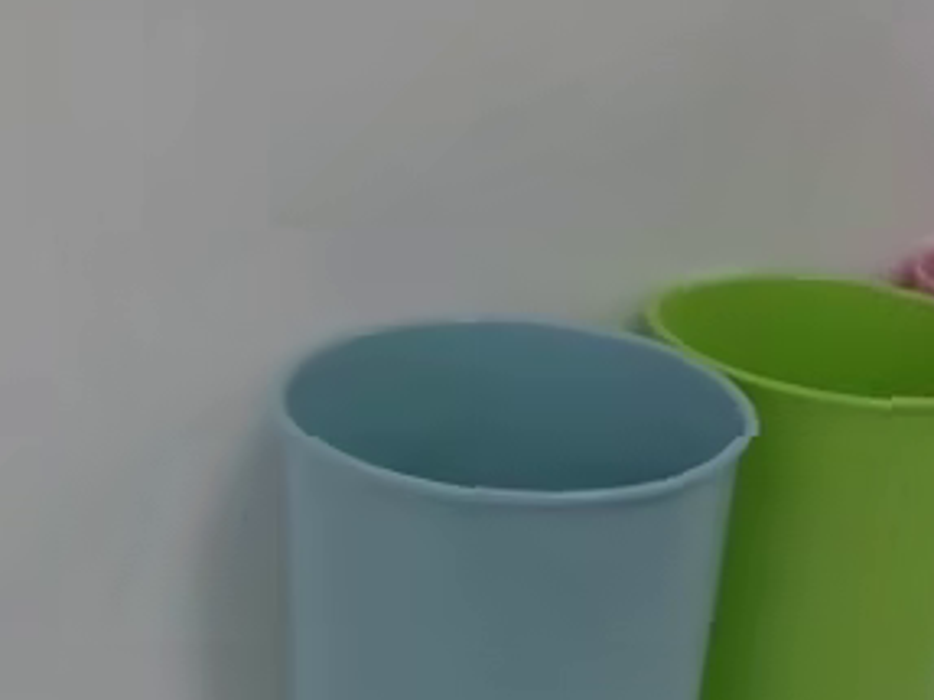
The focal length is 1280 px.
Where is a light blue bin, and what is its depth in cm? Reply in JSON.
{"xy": [506, 665], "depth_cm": 40.0}
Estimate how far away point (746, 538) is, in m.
0.51
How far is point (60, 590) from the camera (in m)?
0.46
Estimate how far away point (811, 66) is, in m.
0.59
